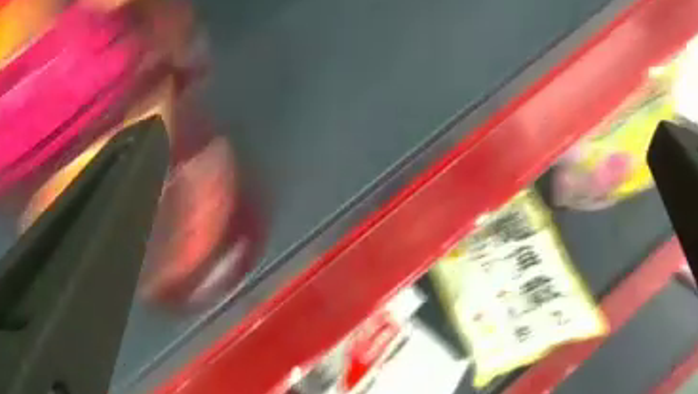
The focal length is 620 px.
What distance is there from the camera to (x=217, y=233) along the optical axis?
0.254 meters

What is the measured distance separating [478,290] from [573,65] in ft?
1.294

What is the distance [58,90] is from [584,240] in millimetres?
595

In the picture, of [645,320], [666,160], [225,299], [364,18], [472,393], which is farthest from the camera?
[645,320]

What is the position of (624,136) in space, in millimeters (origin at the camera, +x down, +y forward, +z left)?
(-59, 603, -271)

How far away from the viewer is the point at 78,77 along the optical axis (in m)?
0.179

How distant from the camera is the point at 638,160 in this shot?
62.9 cm

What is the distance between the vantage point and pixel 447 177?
0.276 meters

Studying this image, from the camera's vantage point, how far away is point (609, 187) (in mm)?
639

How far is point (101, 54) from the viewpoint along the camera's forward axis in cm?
17.9

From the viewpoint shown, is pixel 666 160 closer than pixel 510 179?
Yes

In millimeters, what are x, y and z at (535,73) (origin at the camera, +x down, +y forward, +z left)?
(-55, 276, -84)

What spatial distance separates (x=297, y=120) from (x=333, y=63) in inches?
1.50

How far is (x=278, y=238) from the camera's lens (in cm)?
27.0

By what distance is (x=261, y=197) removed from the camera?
285 millimetres

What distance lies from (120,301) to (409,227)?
0.188m

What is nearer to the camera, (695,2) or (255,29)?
(695,2)

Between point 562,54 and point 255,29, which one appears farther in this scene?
point 255,29

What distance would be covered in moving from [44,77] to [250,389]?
158 millimetres

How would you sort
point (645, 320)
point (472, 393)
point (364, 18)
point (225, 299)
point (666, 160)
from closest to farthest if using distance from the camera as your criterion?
point (666, 160), point (225, 299), point (364, 18), point (472, 393), point (645, 320)

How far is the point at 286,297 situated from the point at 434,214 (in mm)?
74

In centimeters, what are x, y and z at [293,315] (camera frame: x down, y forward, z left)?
(5.0, 26.9, 2.4)

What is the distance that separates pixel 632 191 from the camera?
2.150ft
